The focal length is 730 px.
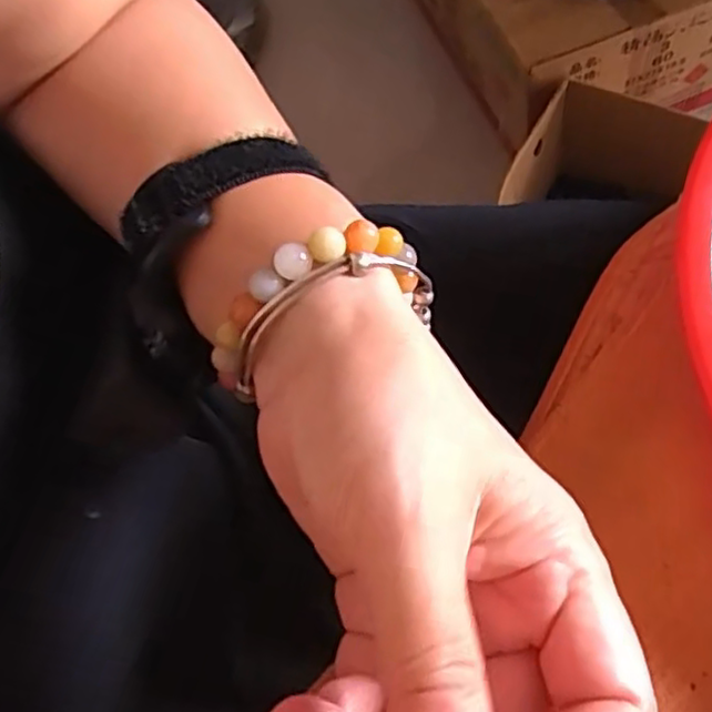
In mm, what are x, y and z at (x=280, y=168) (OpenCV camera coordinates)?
(-23, -61, 236)

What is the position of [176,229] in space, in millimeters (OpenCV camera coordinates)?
(-52, -40, 232)

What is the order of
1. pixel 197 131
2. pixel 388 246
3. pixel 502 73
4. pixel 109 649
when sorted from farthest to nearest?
pixel 502 73
pixel 109 649
pixel 197 131
pixel 388 246

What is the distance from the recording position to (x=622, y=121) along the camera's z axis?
0.648 meters

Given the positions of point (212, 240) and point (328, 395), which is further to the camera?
point (212, 240)

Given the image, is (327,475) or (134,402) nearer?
(327,475)

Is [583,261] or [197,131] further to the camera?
[583,261]

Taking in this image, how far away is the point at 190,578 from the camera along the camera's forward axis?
34.4 centimetres

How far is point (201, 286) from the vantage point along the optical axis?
234 mm

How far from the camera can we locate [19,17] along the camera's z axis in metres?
0.239

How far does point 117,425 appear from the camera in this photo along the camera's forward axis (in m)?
0.256

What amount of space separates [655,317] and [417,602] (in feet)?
0.600

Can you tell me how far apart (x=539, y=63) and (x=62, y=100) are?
0.498 meters

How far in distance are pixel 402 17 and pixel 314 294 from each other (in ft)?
3.287

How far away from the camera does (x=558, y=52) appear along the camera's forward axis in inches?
25.37

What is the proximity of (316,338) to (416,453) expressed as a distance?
0.046m

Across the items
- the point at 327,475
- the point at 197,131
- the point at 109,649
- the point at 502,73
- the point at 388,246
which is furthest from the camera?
the point at 502,73

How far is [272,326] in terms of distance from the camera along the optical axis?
0.692ft

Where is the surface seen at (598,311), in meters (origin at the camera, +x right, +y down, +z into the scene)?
(0.103, -0.019, 0.298)

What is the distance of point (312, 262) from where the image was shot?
206 millimetres

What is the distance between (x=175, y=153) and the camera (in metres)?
0.244

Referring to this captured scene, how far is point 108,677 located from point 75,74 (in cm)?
21.1

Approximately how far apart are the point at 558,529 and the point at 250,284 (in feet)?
0.343
